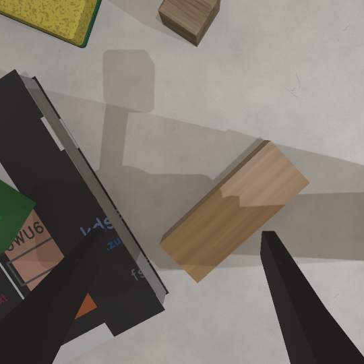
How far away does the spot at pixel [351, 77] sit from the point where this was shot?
~22.4 centimetres.
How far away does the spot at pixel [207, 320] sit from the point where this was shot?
~25.9 centimetres.
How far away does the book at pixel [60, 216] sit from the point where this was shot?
~22.7 centimetres.
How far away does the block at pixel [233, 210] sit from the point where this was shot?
~22.1 centimetres.
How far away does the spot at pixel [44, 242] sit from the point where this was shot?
~23.1 centimetres.
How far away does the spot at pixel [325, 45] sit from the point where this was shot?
~22.3 centimetres.
